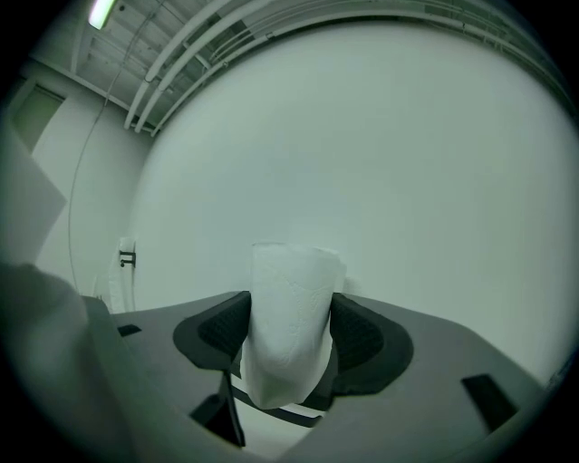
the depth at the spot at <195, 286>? 27.3 centimetres.
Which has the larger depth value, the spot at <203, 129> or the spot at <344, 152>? The spot at <203, 129>.
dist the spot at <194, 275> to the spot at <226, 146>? 34.3 centimetres.
